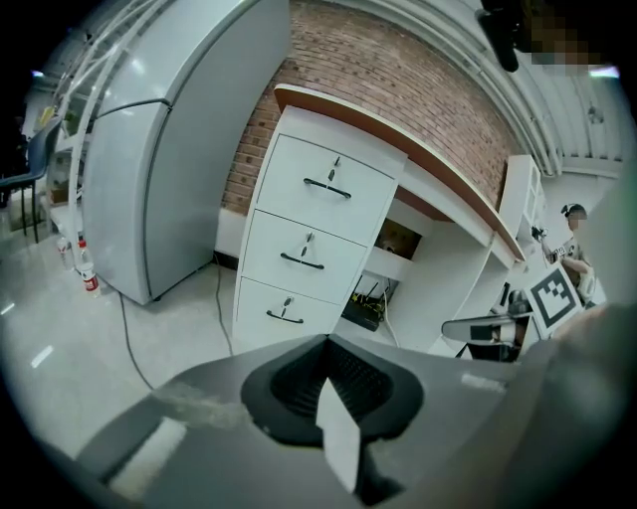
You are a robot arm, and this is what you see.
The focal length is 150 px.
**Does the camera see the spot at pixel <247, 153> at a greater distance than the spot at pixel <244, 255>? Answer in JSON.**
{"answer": true}

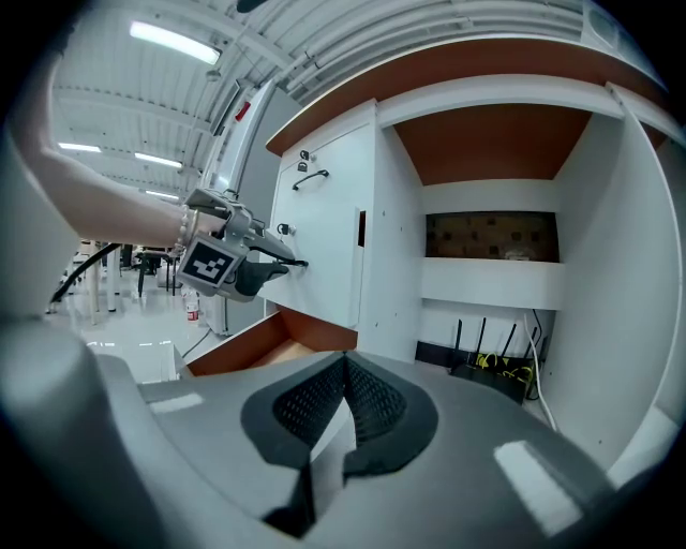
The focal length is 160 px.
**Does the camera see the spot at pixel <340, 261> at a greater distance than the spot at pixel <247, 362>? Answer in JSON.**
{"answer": false}

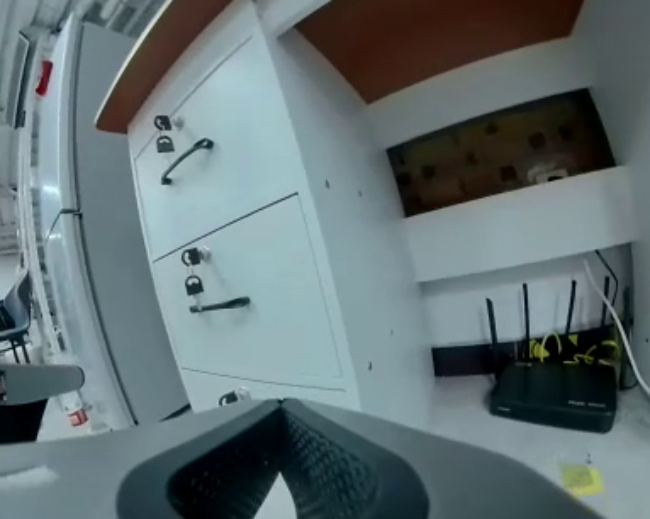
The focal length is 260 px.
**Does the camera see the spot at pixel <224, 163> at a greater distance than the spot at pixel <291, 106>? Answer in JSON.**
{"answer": true}

